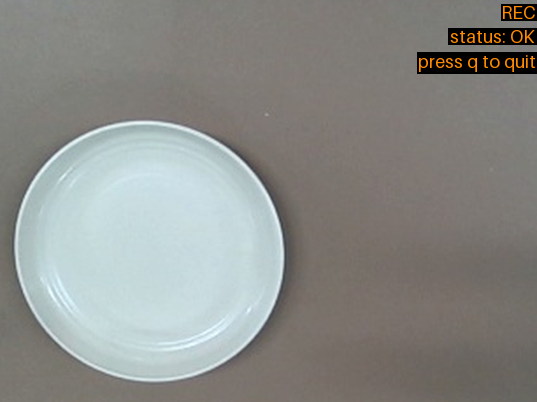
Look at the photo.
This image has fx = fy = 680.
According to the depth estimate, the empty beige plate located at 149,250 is 524 millimeters from the camera.
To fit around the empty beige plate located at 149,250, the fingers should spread 201 millimeters.
